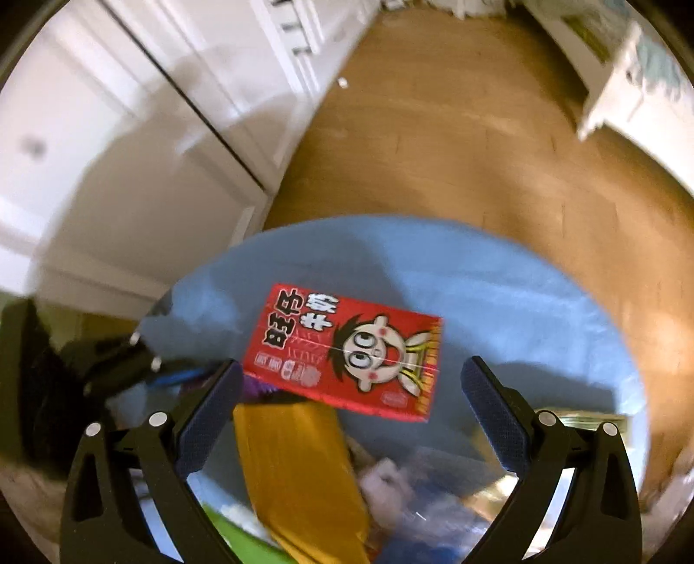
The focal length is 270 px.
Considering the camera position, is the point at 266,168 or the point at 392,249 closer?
the point at 392,249

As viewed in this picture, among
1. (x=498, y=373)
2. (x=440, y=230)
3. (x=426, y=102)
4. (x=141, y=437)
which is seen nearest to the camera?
(x=141, y=437)

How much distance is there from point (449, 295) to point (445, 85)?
121.4 cm

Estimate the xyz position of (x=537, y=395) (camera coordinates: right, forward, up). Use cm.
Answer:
(13.1, 14.1, -7.3)

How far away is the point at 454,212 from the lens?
769 millimetres

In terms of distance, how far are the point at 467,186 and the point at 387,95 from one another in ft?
1.78

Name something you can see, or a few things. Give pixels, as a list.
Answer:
- red carton (347, 352)

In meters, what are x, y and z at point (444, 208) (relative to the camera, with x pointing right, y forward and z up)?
(0.300, 0.777, 0.251)

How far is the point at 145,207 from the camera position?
0.36 m

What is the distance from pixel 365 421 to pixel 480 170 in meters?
0.91

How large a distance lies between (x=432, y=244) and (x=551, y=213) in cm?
87.3

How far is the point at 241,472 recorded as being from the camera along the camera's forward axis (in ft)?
0.56

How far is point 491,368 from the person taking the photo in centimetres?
15.2

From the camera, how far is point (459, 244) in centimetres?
17.0

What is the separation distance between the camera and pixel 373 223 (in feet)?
0.65

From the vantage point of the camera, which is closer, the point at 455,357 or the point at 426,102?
the point at 455,357

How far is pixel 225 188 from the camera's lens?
0.56m

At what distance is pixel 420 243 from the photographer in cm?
17.9
